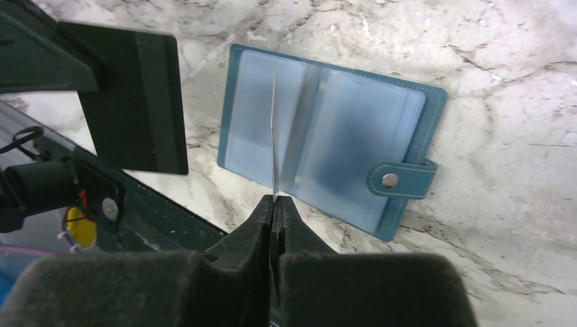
- Which is closest to the camera between point x=186, y=30 and point x=435, y=275?
- Point x=435, y=275.
- From this vantage point, how far off is point x=357, y=217?
- 203 millimeters.
- Judging from the image, how far is point x=186, y=30 from point x=403, y=67?
- 189 millimeters.
- depth from camera for point x=66, y=115
- 383 millimeters.
- Can you measure point x=435, y=275 to point x=357, y=217?
- 175 millimeters.
- I'm trying to tell which is farther from the camera, point x=118, y=19 or point x=403, y=67.
- Point x=118, y=19.
- the depth at point x=299, y=88?
- 205 millimeters.
